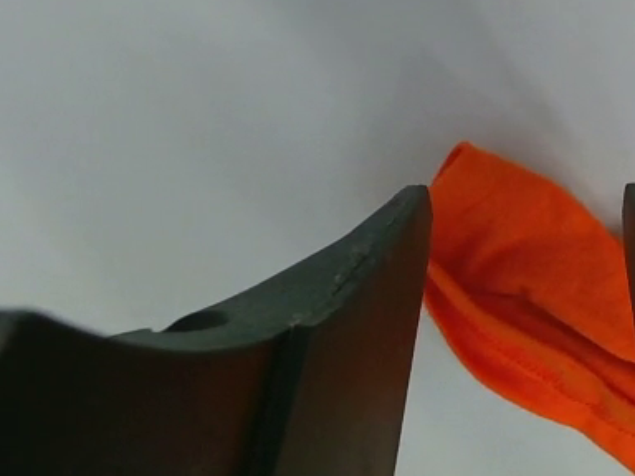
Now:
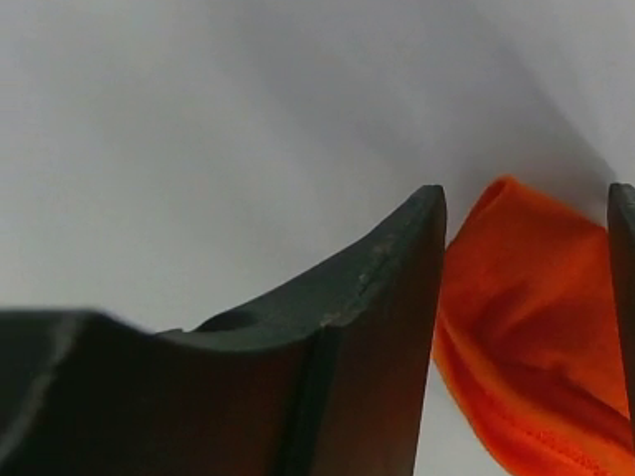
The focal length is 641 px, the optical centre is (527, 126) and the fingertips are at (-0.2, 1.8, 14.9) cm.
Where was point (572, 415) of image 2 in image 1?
[537, 335]
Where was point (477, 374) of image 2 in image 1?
[453, 300]
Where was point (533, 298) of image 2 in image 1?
[501, 232]
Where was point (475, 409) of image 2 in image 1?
[450, 326]
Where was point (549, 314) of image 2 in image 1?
[515, 245]
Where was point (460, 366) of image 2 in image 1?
[436, 292]
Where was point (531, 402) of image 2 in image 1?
[501, 324]
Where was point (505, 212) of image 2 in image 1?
[466, 171]
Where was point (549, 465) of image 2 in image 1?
[518, 379]
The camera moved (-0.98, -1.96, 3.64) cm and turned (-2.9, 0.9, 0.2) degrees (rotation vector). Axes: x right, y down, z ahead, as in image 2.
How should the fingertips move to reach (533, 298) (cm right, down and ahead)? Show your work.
In image 1: (501, 232)
Lens distortion: small
With the camera's turn undone = (501, 232) rotated by (2.9, -0.9, -0.2) degrees = (491, 199)
Disparity in y = 199 - 298 = -99 px
Pixels from centre = 199 - 126 = 73 px
Depth = (focal length * move down - pixels from centre * move ahead) / disparity = (641 * (-1.96) - 73 * 3.64) / (-99) = (-1256.36 - 265.72) / (-99) = -1522.08 / (-99) = 15.4 cm
Right of the camera = (x - centre x) * depth / focal length = (533 - 527) * 15.4 / 641 = 0.1 cm
Down from the camera = (y - centre y) * depth / focal length = (298 - 126) * 15.4 / 641 = 4.1 cm
From the fingertips = (right, down, depth) - fingertips = (0.1, 4.1, 15.4) - (-0.2, 1.8, 14.9) = (0.3, 2.3, 0.5) cm
Is that point where the fingertips would close? no
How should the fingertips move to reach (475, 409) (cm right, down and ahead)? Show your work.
In image 1: (450, 326)
Lens distortion: small
With the camera's turn undone = (450, 326) rotated by (2.9, -0.9, -0.2) degrees = (442, 292)
Disparity in y = 292 - 409 = -117 px
Pixels from centre = 292 - 126 = 166 px
Depth = (focal length * move down - pixels from centre * move ahead) / disparity = (641 * (-1.96) - 166 * 3.64) / (-117) = (-1256.36 - 604.24) / (-117) = -1860.6 / (-117) = 15.9 cm
Right of the camera = (x - centre x) * depth / focal length = (475 - 527) * 15.9 / 641 = -1.3 cm
Down from the camera = (y - centre y) * depth / focal length = (409 - 126) * 15.9 / 641 = 7.0 cm
From the fingertips = (right, down, depth) - fingertips = (-1.3, 7.0, 15.9) - (-0.2, 1.8, 14.9) = (-1.1, 5.2, 1.0) cm
Is that point where the fingertips would close? no
